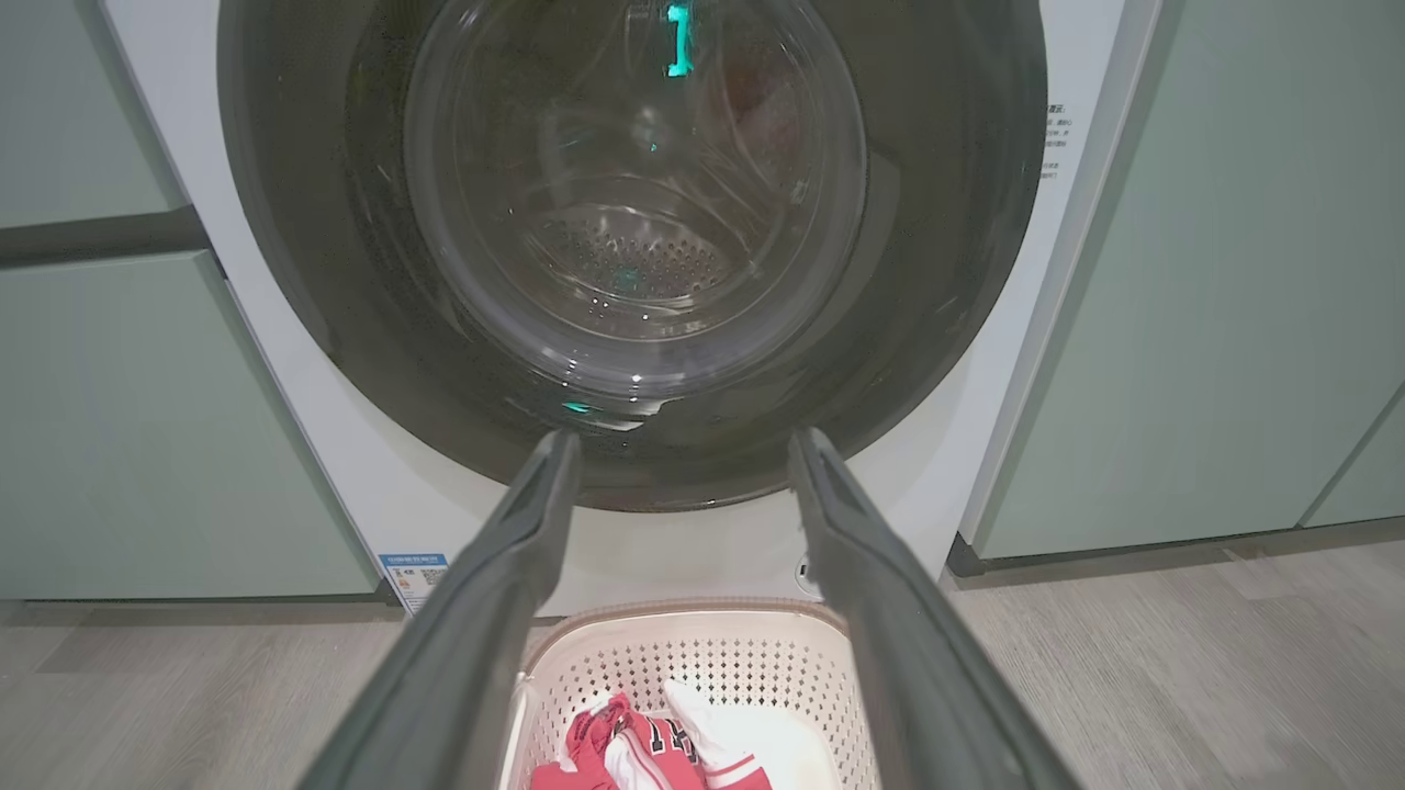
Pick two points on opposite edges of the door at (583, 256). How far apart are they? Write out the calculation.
Physical size ≈ 48.0 cm
Edges: (263, 256), (1015, 256)
Size in pixels = 1015 - 263 = 752 px
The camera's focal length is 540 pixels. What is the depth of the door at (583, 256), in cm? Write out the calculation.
Depth = focal length · physical size / size in pixels = 540 · 48.0 / 752 = 34.5 cm
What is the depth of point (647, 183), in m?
0.387
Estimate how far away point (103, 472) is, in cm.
47.4
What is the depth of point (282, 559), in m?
0.548
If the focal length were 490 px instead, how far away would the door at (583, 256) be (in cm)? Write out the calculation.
Depth = focal length · physical size / size in pixels = 490 · 48.0 / 752 = 31.3 cm
